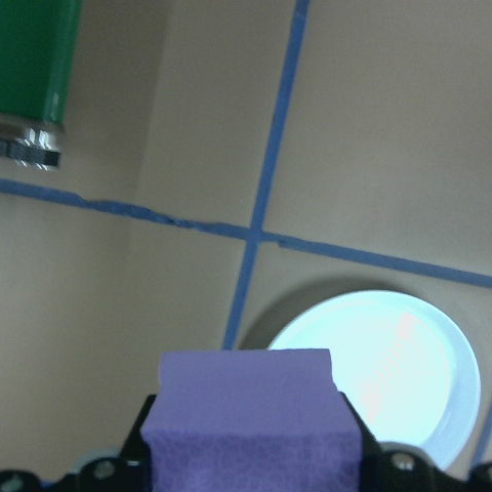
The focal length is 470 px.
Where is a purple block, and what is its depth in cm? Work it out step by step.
Position in the image: (259, 420)
Edge pixels: (146, 420), (354, 420)
Apparent span = 354 - 146 = 208 px
True span ~ 5.7 cm
Distance from the camera = focal length * true span / apparent span = 470 * 5.7 / 208 = 12.9 cm
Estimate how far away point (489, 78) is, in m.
0.358
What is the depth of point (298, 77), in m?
0.348
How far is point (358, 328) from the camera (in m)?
0.383
